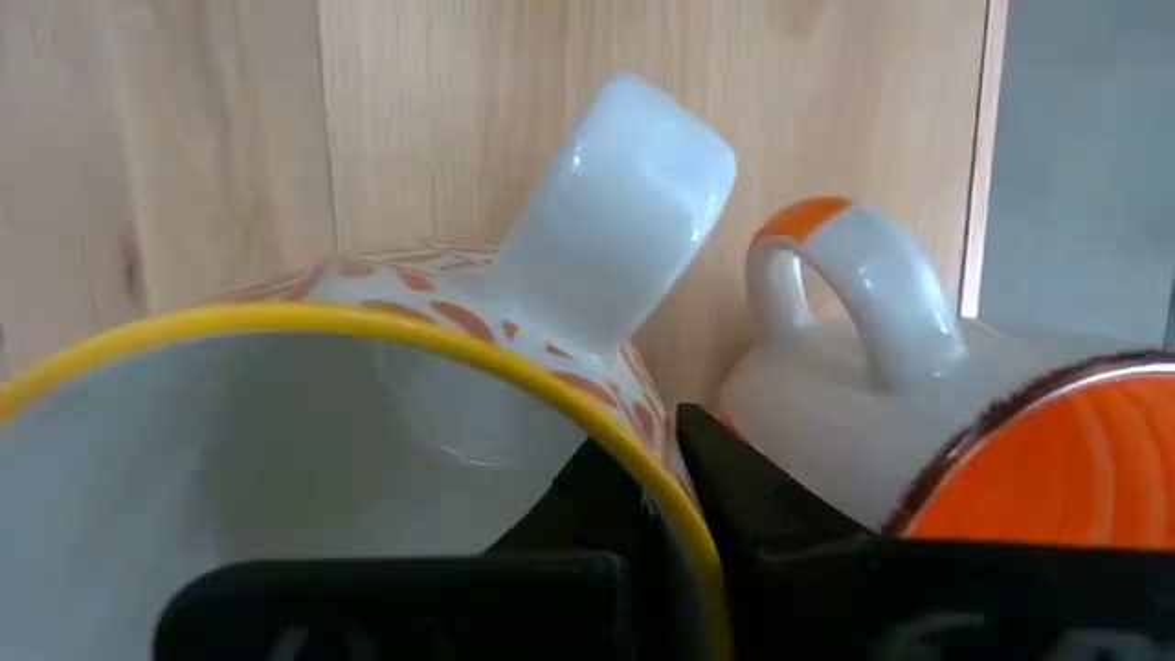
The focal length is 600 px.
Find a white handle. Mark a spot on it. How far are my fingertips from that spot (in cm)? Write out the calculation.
Where the fingertips would meet: at (656, 434), depth: about 10.9 cm
White handle: at (871, 263), depth: about 9.7 cm
Ahead = object depth - fingertip depth = 9.7 - 10.9 = -1.2 cm
Right of the fingertips: about 3.4 cm
Down from the fingertips: about -3.0 cm
Distance = sqrt(ahead^2 + right^2 + down^2) = sqrt((-1.2)^2 + 3.4^2 + (-3.0)^2) = 4.7 cm
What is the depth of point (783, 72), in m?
0.174
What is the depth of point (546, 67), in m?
0.164
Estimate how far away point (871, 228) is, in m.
0.099
